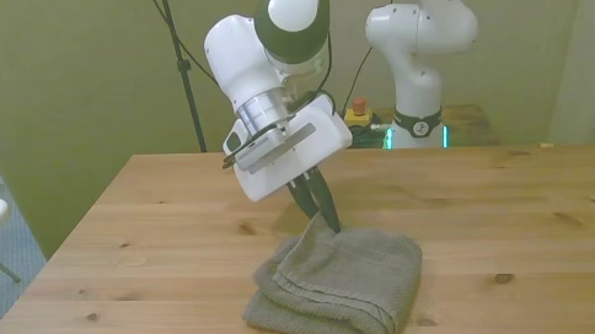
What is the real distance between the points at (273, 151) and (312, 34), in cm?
18.6
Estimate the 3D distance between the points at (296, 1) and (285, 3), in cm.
1.4
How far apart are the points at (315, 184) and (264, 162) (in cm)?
8.7
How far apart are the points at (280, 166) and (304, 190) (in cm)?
5.0
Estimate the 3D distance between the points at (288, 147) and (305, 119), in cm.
5.3
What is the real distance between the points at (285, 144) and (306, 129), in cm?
4.3
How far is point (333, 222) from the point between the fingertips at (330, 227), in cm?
1.3
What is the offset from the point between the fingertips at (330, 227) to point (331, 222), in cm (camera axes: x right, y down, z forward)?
0.2, -0.8, -1.4
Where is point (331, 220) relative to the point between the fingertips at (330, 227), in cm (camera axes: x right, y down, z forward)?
0.2, -1.2, -1.2
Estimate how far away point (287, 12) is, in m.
0.60
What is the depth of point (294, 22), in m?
0.61
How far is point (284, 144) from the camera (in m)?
0.71
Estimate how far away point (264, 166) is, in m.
0.73
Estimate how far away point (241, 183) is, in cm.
75.2
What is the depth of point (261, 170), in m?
0.73
